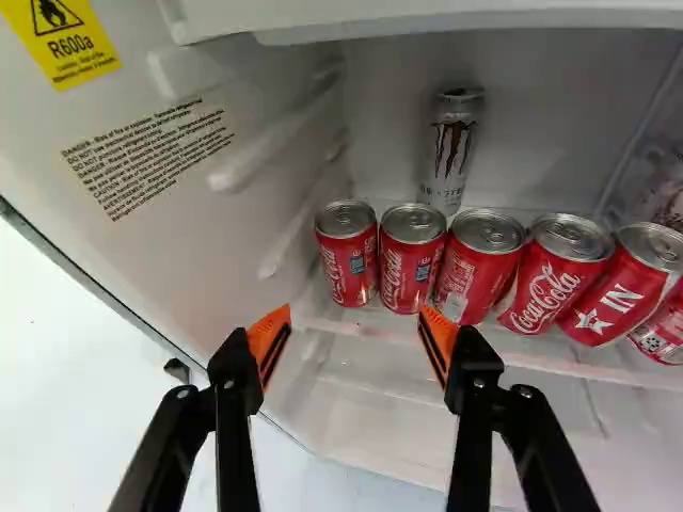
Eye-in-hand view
To shift a zoomed-in viewing window from the tall can @ (347, 223) over to the red drink can @ (641, 274), would the window move right or left?
Right.
To bring the tall can @ (347, 223) into the middle of the view after focusing on the red drink can @ (641, 274), should I tell the operator to pan left or right?
Left.
The fridge @ (169, 170) should sit in the middle of the final image. Adding canvas is not allowed, only trimming: which side, left or right?
Right.
